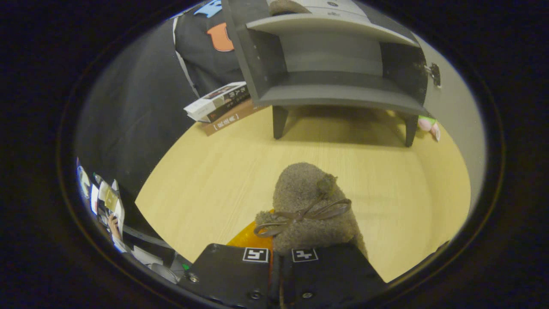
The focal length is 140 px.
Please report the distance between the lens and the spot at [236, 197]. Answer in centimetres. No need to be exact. 24 centimetres
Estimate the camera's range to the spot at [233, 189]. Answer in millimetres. 258 millimetres
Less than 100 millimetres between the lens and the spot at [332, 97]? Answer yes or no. no
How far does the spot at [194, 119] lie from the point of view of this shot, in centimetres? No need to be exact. 37 centimetres
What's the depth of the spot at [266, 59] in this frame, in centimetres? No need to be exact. 24 centimetres
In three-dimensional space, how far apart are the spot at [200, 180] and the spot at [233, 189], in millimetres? 104 millimetres
